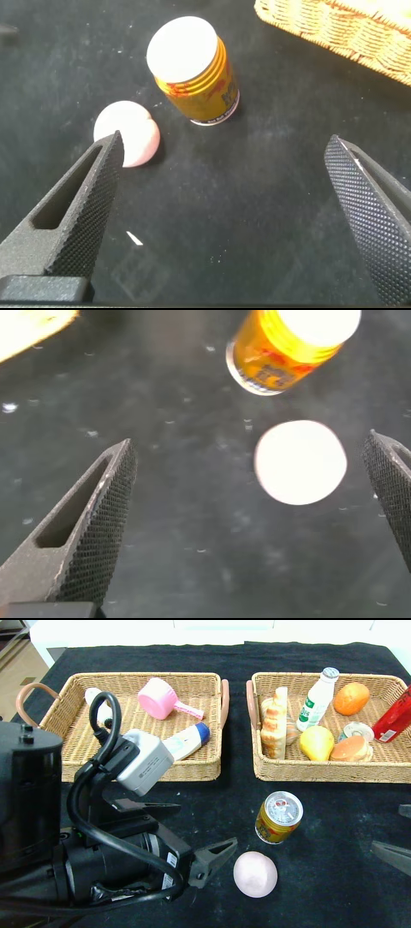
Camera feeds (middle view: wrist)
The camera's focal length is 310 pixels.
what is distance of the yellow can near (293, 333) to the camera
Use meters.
0.190 m
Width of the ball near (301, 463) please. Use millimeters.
74 mm
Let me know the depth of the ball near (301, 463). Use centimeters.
23.9 cm
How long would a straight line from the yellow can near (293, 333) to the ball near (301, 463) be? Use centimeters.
9.5 cm
